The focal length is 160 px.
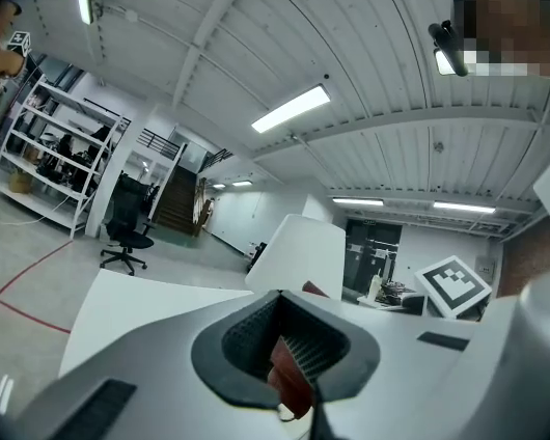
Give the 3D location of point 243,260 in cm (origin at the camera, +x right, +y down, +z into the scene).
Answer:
(-84.1, 109.4, 406.5)

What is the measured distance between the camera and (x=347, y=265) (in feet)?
15.653

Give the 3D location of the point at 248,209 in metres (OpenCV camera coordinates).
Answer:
(-0.856, -0.353, 5.014)

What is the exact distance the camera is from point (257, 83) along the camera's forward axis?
168.7 cm

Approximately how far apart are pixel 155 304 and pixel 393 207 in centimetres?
472.1

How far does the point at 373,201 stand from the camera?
9.583 feet

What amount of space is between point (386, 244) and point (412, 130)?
3.645 metres

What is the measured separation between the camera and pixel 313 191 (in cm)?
374.9

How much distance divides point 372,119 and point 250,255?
3.778 meters

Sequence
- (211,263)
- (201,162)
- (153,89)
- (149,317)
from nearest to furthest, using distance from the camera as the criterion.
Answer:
(149,317)
(153,89)
(211,263)
(201,162)

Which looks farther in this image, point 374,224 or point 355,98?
point 374,224

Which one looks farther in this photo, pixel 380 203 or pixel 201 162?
pixel 201 162

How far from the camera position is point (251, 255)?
400.2 cm

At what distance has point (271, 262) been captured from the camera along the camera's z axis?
29.2 centimetres

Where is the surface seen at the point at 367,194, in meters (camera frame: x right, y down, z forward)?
(2.161, -0.586, 3.302)

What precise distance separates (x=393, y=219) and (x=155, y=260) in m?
5.710

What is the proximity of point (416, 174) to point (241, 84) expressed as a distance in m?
3.205

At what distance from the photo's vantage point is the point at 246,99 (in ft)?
6.635

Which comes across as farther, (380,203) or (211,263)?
(211,263)

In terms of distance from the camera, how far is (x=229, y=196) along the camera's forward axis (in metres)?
5.716

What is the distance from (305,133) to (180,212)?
4505 millimetres

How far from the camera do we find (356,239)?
480.5cm

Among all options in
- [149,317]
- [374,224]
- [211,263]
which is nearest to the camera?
[149,317]
